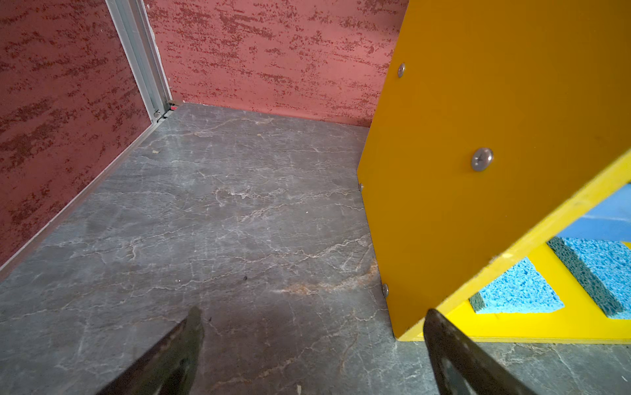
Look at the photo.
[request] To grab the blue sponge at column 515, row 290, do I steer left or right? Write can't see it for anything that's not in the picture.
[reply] right
